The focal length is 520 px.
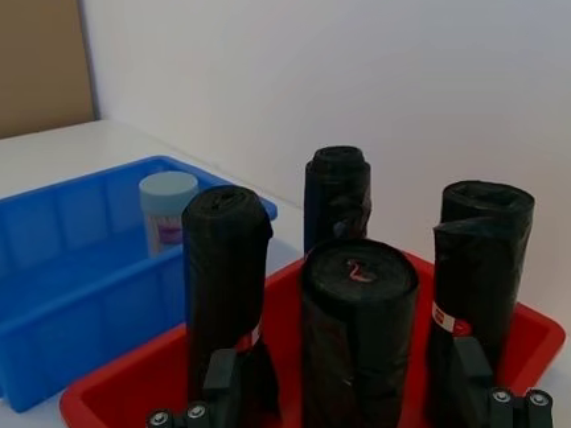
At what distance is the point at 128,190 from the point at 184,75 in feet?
0.731

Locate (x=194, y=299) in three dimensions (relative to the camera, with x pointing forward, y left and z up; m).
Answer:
(0.258, 0.043, -0.041)

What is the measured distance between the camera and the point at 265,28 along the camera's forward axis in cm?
55.0

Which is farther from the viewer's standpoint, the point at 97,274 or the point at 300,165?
the point at 300,165

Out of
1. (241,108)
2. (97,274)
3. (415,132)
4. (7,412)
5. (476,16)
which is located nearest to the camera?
(7,412)

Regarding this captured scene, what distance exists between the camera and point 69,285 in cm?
46.8

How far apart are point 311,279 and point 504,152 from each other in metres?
0.269

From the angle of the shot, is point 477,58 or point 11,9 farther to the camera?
point 11,9

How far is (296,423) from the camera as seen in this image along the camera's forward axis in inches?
13.22

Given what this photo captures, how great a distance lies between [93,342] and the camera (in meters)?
0.366

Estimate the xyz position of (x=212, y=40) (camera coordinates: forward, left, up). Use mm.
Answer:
(620, 86, 206)

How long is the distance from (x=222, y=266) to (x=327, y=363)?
0.073m

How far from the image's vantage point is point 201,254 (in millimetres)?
242

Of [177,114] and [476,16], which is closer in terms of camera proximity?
[476,16]

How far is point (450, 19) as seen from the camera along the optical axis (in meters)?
0.398

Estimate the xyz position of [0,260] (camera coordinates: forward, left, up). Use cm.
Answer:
(46.3, 24.0, -3.9)

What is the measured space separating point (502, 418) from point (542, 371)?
0.178 m

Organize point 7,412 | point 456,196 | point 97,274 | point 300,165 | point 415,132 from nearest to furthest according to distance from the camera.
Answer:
point 456,196
point 7,412
point 415,132
point 97,274
point 300,165

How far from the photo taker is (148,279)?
0.379 meters

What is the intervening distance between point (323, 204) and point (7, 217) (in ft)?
0.959

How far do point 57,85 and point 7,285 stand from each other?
46.2 cm

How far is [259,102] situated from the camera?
596 mm

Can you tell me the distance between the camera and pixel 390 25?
0.439 m
